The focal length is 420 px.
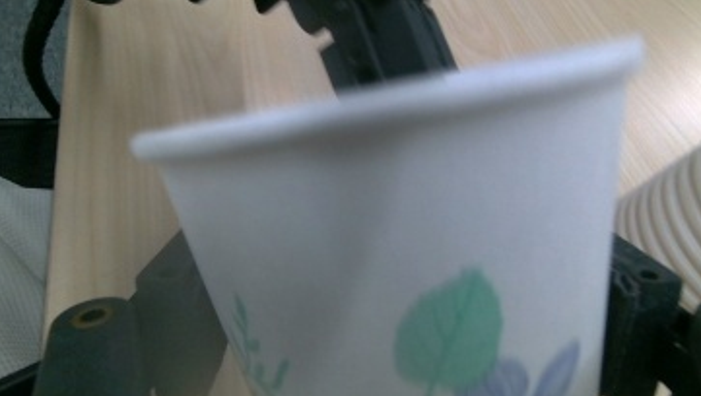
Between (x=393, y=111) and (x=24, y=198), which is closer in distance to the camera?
(x=393, y=111)

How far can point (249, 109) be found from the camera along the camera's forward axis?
0.706ft

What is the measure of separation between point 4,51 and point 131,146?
103.9 centimetres

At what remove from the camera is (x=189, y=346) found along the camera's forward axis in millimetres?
69

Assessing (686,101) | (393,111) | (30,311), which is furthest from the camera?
(686,101)

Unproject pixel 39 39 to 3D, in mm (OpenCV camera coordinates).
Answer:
(-211, -107, 283)

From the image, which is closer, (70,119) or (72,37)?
(70,119)

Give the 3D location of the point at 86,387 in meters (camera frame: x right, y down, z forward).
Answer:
(-0.032, 0.023, 0.050)

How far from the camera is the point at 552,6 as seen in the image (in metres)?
0.343

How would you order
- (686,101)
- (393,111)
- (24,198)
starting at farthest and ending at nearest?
(686,101), (24,198), (393,111)

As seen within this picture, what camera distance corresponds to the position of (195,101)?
0.210m

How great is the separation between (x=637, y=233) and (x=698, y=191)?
0.99 inches

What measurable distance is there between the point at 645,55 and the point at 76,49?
1.216ft

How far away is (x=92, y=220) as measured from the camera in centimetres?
16.7

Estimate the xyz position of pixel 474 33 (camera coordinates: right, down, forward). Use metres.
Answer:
(0.087, -0.115, 0.297)

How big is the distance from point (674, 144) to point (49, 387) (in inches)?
13.76

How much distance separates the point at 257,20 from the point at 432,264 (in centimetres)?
24.1

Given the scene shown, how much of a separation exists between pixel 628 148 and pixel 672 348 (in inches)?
9.61

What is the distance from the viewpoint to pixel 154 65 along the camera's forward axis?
0.216 meters

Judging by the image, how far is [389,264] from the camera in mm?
52

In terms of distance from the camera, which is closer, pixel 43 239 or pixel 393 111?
pixel 393 111

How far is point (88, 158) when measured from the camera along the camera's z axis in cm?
18.1

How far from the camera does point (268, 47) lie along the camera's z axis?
243 mm
